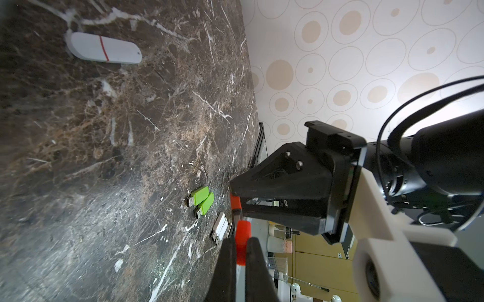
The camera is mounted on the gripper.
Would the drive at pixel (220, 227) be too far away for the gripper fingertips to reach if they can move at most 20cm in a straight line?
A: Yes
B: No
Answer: A
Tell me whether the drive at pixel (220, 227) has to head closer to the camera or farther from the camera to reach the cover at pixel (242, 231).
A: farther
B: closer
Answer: B
